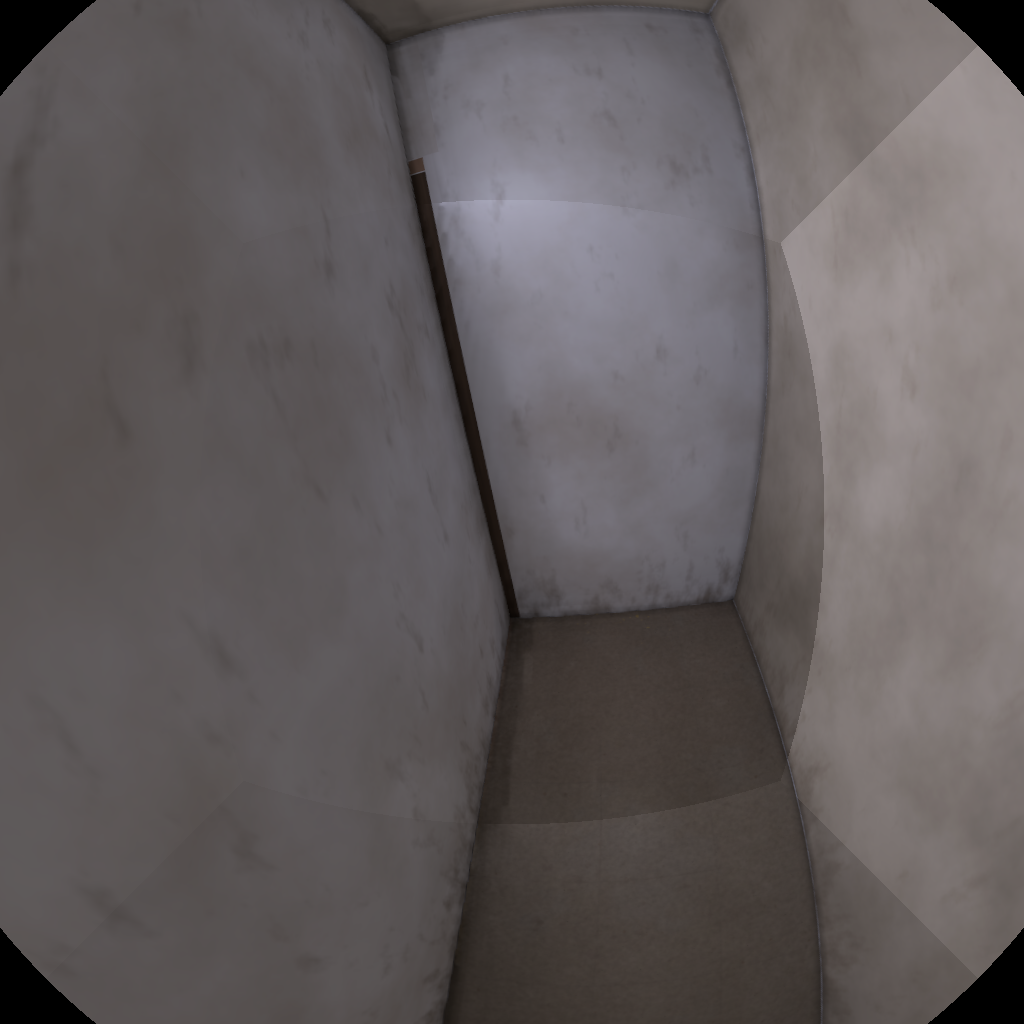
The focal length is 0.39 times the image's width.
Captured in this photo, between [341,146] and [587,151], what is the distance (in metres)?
0.788

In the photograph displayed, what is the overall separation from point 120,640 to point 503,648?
68.10 inches

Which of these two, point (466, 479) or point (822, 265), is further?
point (466, 479)

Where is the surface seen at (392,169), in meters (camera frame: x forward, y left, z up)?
(0.865, 0.368, 1.055)

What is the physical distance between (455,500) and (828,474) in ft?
3.998

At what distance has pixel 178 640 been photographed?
313mm

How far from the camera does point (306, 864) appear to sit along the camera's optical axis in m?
0.384

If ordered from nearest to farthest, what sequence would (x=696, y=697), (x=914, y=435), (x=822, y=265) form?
(x=914, y=435) → (x=822, y=265) → (x=696, y=697)

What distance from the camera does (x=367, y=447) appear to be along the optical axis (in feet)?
2.590

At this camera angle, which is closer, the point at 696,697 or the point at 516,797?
the point at 516,797

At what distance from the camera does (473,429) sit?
4.945 ft

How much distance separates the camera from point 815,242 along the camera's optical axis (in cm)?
69.8

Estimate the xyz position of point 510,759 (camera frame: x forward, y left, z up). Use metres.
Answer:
(1.368, 0.006, -0.982)

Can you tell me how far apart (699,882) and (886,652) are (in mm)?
934

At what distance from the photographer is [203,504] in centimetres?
37.5

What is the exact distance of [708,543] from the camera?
166.9 cm

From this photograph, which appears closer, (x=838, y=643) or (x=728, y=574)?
(x=838, y=643)

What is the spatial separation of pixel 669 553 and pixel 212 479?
1.736m

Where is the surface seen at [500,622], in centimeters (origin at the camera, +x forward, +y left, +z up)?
(183.7, 5.5, -52.4)

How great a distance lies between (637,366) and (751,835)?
5.700 feet

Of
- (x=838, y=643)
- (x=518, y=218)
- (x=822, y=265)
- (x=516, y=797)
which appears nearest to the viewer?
(x=822, y=265)

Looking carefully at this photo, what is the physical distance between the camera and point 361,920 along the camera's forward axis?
17.00 inches

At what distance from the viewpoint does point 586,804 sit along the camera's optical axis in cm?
115.2
